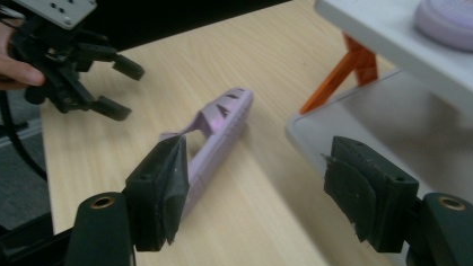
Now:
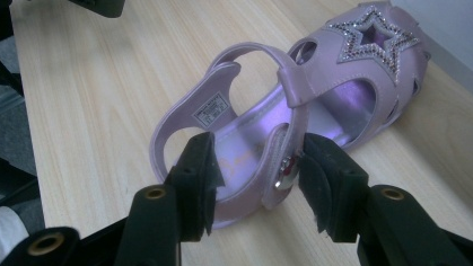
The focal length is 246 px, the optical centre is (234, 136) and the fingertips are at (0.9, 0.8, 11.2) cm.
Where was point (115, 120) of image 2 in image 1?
[114, 186]
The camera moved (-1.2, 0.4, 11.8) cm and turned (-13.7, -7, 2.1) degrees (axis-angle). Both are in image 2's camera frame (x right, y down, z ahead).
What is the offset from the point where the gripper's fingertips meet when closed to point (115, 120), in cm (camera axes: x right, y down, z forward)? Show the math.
Same point in image 1: (114, 186)
Lens distortion: small
Without the rotation = (114, 186) rotated by (13.7, 7, -2.1) degrees = (152, 129)
Parallax in x = 152 - 115 = 37 px
Pixels from centre = 152 - 234 = -82 px
Depth = (focal length × move right - pixels from centre × move ahead) / parallax = (246 × (-1.2) - (-82) × 11.8) / 37 = (-295.2 - (-967.6)) / 37 = 672.4 / 37 = 18.2 cm
Right of the camera = (x - centre x) × depth / focal length = (115 - 234) × 18.2 / 246 = -8.8 cm
Down from the camera = (y - centre y) × depth / focal length = (120 - 136) × 18.2 / 246 = -1.2 cm
From the fingertips = (right, down, depth) - fingertips = (-8.8, -1.2, 18.2) - (0.9, 0.8, 11.2) = (-9.7, -2.0, 7.0) cm
Between the fingers? no
